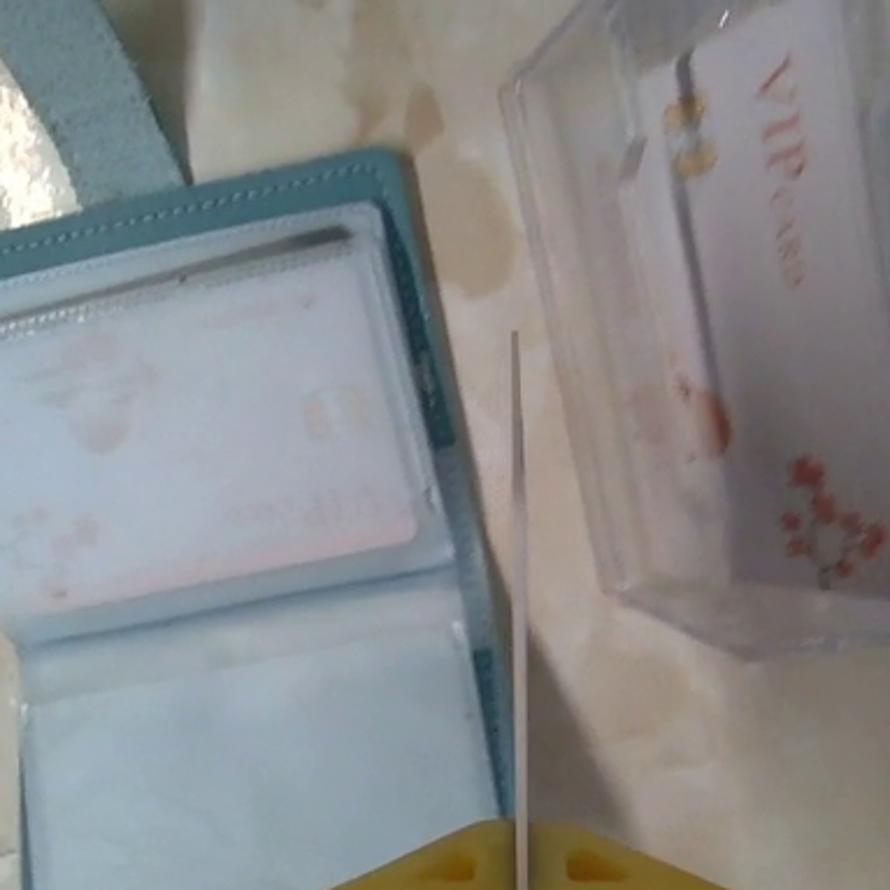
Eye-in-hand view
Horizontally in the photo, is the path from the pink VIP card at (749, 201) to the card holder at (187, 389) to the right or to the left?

left

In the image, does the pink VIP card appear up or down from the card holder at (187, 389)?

up

